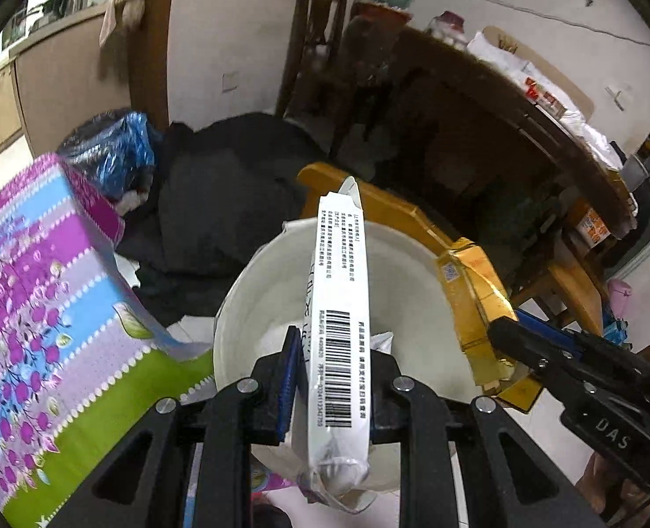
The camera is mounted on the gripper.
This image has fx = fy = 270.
> Check whether the distance from the camera to the surface at (315, 287) is below 10 centimetres. Reply YES or NO.
YES
> How far is it from the surface at (429, 114) over to the surface at (171, 368)?
76.6 centimetres
> Estimate the camera's range to the surface at (429, 114).
Approximately 60.8 centimetres.
> Is the surface at (468, 382) in front of the surface at (171, 368), as seen from the camera? Reply YES or NO.
NO
> Depth of the surface at (171, 86) from the viewer?
About 71.9 centimetres from the camera.
